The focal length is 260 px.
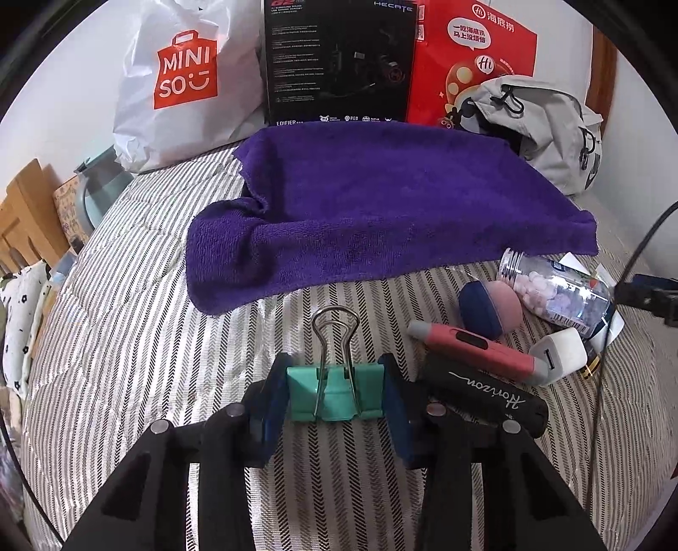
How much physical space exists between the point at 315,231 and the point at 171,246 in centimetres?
13.7

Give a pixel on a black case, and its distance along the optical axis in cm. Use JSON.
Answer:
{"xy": [487, 394], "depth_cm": 10.3}

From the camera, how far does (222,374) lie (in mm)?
122

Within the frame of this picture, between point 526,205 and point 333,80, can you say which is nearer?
point 526,205

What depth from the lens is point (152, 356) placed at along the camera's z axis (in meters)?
0.125

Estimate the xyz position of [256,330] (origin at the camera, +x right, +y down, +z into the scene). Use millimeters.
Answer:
(-43, 20, 138)

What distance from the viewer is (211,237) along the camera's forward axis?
118 millimetres

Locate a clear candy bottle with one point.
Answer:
[555, 292]

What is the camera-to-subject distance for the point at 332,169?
0.786 ft

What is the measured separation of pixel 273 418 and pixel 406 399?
0.045 metres

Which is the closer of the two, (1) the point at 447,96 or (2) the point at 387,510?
(2) the point at 387,510

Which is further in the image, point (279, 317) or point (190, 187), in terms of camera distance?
point (190, 187)

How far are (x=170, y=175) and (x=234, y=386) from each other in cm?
30.5

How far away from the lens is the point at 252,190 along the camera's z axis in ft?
0.537

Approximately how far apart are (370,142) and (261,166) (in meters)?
0.148

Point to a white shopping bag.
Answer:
(178, 85)

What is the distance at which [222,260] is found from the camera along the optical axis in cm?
12.3

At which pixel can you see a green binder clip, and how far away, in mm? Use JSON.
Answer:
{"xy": [334, 394], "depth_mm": 105}

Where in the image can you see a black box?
(339, 63)

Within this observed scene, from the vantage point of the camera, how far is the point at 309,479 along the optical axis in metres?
0.091

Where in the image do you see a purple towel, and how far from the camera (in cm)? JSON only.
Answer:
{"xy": [381, 203], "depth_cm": 20.4}

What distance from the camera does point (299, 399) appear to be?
4.15 inches

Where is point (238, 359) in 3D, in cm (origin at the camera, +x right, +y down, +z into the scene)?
(-5.1, 3.4, 12.7)
